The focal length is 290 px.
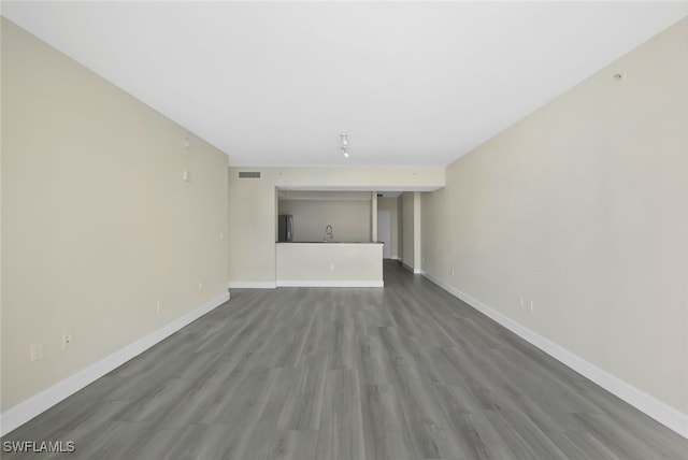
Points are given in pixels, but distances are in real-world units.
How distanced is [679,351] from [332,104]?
3210 mm

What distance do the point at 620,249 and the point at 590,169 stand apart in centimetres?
71

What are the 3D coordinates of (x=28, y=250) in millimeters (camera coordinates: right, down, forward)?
(-2063, 137, 1887)

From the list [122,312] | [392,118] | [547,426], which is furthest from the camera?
[392,118]

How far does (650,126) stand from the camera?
1952 mm

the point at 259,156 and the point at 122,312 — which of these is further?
the point at 259,156

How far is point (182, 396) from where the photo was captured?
85.0 inches

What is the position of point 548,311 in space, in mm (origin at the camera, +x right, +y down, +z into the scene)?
(2061, 817, 2904)

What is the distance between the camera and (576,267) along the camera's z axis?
255 centimetres

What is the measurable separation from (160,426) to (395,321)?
2783 mm

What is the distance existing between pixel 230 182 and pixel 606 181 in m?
5.82

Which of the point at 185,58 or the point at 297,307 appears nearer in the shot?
the point at 185,58

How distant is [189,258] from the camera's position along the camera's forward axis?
3891 mm

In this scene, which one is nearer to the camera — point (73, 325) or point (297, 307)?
point (73, 325)

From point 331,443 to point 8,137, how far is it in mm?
2697

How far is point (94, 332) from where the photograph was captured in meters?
2.39

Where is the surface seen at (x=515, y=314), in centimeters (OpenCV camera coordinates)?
(206, 101, 347)

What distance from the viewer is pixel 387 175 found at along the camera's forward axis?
235 inches

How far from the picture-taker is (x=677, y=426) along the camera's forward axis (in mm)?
1763

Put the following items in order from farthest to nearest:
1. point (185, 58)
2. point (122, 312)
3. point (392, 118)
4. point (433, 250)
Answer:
point (433, 250)
point (392, 118)
point (122, 312)
point (185, 58)

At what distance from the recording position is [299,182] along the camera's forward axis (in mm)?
5977

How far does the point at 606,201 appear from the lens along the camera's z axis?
2.27 metres

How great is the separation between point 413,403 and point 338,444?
0.65 m
